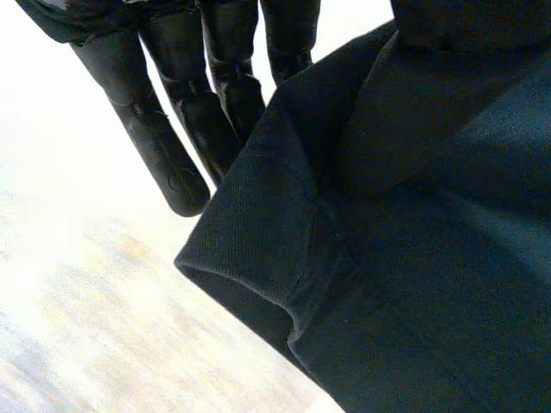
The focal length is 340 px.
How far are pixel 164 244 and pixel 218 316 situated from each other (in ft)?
0.472

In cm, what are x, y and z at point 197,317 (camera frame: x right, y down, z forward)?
(-12.6, 17.4, 53.8)

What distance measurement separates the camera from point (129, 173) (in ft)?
1.787

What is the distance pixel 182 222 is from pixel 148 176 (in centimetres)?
9.3

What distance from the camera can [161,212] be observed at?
21.55 inches

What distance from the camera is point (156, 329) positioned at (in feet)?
1.716

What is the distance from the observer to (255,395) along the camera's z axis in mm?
542

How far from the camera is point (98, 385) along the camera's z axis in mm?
497

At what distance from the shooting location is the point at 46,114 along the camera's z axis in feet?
1.741

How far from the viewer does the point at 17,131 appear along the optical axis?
0.519m

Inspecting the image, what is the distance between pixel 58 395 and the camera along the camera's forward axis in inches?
19.12

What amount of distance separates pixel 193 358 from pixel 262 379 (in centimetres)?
11.7

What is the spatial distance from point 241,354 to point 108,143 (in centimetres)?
40.4

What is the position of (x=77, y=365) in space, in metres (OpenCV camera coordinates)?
(-0.293, 0.231, 0.495)

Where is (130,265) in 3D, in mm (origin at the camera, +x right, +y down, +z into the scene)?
(-228, 88, 527)

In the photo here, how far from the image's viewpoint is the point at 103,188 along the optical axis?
53.4 centimetres

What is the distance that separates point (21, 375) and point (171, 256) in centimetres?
26.2

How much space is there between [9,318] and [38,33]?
0.448 m
